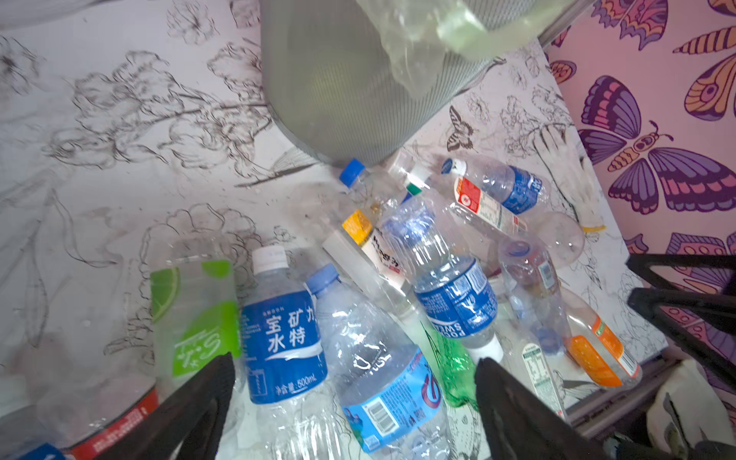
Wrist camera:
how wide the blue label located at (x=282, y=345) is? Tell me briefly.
I'd say 0.059 metres.
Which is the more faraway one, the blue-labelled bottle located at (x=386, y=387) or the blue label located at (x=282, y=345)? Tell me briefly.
My answer is the blue-labelled bottle.
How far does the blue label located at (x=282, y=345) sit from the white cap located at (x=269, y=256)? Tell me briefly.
Approximately 0.073 metres.
